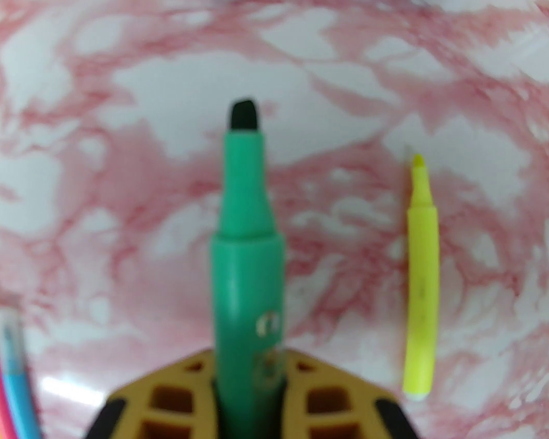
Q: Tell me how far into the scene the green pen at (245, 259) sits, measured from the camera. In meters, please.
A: Roughly 0.067 meters
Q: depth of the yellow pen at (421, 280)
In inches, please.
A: Roughly 5.7 inches
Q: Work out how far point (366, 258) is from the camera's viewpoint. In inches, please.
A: Roughly 6.1 inches
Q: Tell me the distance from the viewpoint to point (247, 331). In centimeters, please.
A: Roughly 6.7 centimeters
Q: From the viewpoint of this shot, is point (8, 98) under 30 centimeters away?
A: Yes
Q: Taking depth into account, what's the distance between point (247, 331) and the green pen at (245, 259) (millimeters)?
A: Roughly 15 millimeters
